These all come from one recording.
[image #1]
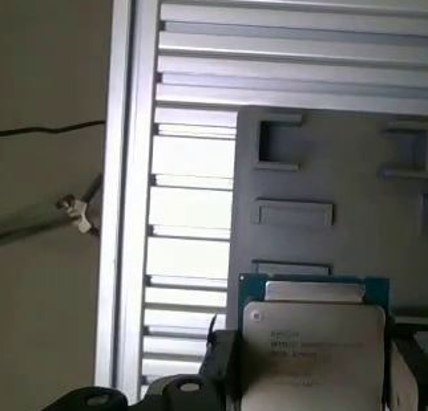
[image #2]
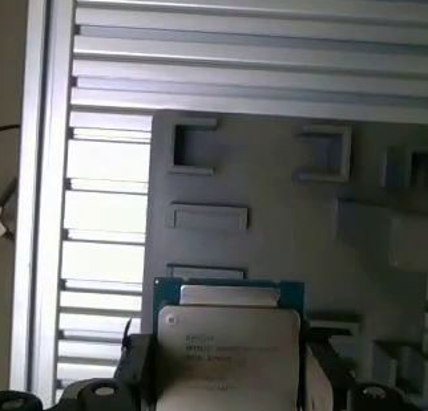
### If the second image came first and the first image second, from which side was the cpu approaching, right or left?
left

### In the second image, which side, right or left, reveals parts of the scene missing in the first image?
right

